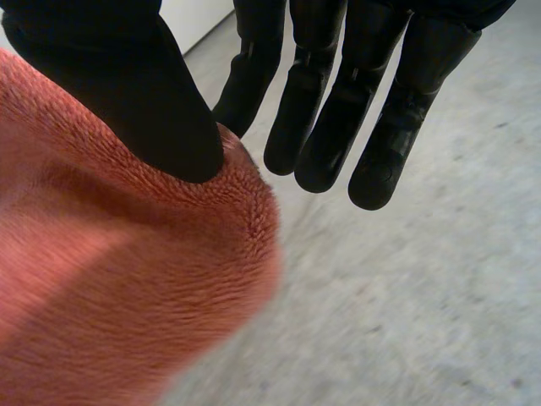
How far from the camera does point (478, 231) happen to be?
1.838ft

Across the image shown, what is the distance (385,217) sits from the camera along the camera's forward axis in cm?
60.7

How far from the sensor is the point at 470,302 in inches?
19.55

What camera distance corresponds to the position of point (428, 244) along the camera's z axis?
563 millimetres

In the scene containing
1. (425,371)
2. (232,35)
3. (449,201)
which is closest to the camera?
(425,371)

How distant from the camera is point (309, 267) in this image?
0.570m

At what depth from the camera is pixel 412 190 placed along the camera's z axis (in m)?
0.628

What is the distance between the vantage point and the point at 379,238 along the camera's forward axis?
0.584 m

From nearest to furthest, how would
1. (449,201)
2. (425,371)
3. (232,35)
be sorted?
(425,371) < (449,201) < (232,35)

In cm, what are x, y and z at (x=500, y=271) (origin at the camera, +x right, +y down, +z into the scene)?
(36.3, 11.2, 51.5)

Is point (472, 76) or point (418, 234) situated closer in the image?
point (418, 234)

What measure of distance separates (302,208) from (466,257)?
0.288 m

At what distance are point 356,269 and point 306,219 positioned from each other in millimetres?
131

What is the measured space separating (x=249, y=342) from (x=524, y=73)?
31.94 inches

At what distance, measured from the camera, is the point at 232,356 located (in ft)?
1.650

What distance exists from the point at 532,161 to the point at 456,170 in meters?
0.131

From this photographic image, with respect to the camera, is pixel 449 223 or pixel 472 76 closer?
pixel 449 223

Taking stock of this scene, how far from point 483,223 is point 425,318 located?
0.203 metres

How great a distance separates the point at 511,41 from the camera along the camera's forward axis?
79.6cm

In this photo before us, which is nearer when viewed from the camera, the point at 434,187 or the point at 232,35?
the point at 434,187

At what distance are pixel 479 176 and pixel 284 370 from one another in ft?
1.616

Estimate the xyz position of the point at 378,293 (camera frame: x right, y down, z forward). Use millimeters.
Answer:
(176, 148, 528)

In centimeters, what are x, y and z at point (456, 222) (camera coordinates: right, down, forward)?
(33.0, 3.8, 57.6)
